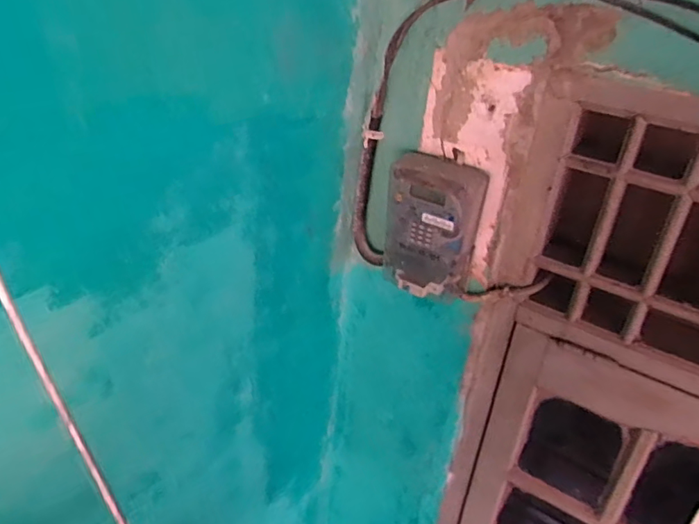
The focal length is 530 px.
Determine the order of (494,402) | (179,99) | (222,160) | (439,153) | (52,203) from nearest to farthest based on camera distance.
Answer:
(52,203)
(179,99)
(222,160)
(439,153)
(494,402)

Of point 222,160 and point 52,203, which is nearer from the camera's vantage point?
point 52,203

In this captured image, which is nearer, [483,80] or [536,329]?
[483,80]

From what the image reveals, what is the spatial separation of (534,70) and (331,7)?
278mm

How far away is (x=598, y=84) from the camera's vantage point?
63.9 centimetres

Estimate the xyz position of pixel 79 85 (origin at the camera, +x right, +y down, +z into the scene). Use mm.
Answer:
(-229, -150, 457)

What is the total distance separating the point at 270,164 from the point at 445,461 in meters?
0.692

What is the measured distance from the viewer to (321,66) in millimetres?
704

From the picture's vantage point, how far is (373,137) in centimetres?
83.3

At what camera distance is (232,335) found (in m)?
0.778

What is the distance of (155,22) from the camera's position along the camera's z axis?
0.495m

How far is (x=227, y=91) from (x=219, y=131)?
4.5cm

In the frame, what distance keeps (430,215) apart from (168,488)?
53.2 centimetres

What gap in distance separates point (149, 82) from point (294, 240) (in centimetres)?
34.3

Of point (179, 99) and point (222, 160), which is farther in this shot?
point (222, 160)

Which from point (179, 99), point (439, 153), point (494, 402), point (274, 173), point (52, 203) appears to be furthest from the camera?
point (494, 402)

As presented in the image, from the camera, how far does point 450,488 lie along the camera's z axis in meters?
1.072

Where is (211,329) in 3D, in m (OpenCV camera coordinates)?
(-0.185, 0.091, 0.734)

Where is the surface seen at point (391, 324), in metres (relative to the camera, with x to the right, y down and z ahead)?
(0.079, 0.114, 0.988)

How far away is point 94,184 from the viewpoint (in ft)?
1.645

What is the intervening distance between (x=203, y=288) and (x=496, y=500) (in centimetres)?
70.8

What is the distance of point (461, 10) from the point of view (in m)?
0.689

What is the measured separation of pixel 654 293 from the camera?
69.6 centimetres
